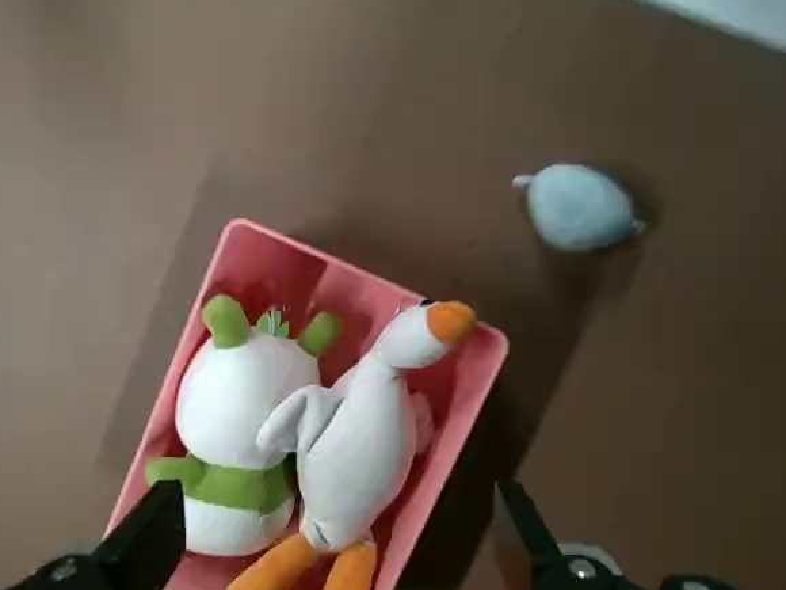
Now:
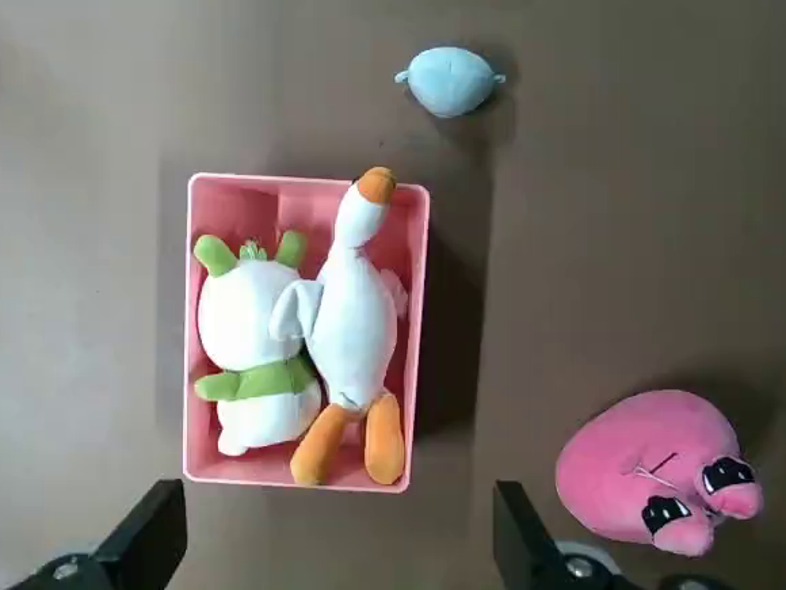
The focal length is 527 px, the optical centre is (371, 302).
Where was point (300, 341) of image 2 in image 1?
[290, 453]
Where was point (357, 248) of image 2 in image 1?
[397, 369]
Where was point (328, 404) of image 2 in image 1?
[296, 531]
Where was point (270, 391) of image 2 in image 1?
[233, 502]
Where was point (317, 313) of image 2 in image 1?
[322, 432]
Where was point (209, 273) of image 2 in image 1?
[212, 338]
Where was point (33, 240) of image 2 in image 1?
[36, 209]
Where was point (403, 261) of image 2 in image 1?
[444, 388]
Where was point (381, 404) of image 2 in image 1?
[358, 554]
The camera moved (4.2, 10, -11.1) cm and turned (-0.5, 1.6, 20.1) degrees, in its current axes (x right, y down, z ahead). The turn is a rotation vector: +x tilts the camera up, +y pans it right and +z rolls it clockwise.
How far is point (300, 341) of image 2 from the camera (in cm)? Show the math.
In image 1: (290, 453)
Lens distortion: small
Without the rotation = (290, 453) rotated by (0.5, -1.6, -20.1) degrees = (332, 470)
Parallax in y = 470 − 341 = 129 px
Pixels from centre = 470 − 302 = 168 px
Depth = (focal length × move down − pixels from centre × move ahead) / parallax = (527 × 10 − 168 × (-11.1)) / 129 = (5270 − (-1864.8)) / 129 = 7134.8 / 129 = 55.3 cm
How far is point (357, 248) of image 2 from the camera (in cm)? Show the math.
In image 1: (397, 369)
Lens distortion: small
Without the rotation = (397, 369) rotated by (0.5, -1.6, -20.1) degrees = (403, 354)
Parallax in y = 354 − 248 = 106 px
Pixels from centre = 354 − 302 = 52 px
Depth = (focal length × move down − pixels from centre × move ahead) / parallax = (527 × 10 − 52 × (-11.1)) / 106 = (5270 − (-577.2)) / 106 = 5847.2 / 106 = 55.2 cm
